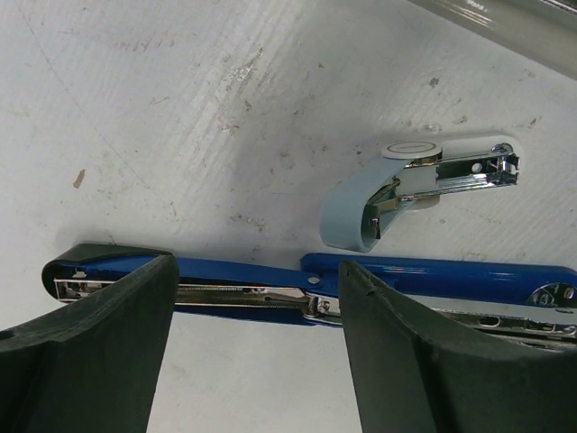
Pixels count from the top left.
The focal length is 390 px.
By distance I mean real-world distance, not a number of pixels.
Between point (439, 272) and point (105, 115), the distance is 19.0 cm.
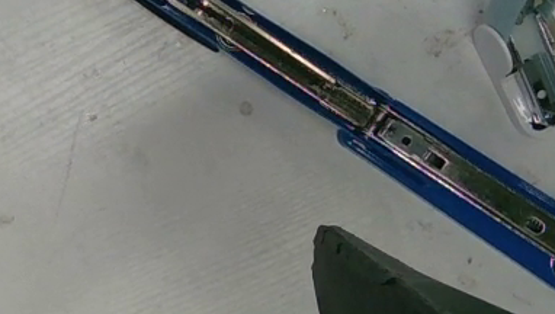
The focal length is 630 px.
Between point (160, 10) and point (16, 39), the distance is 7.8 cm.
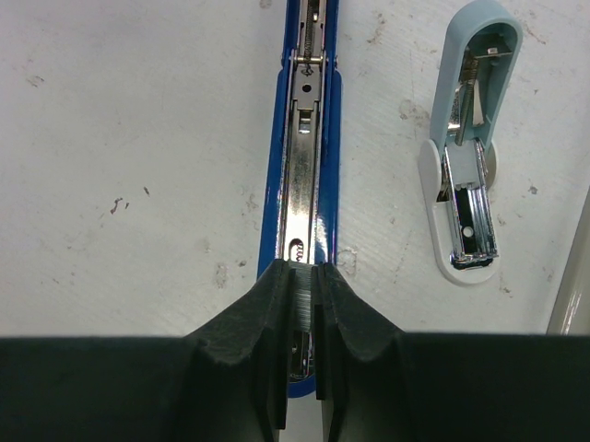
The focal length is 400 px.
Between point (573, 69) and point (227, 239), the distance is 19.4 cm.
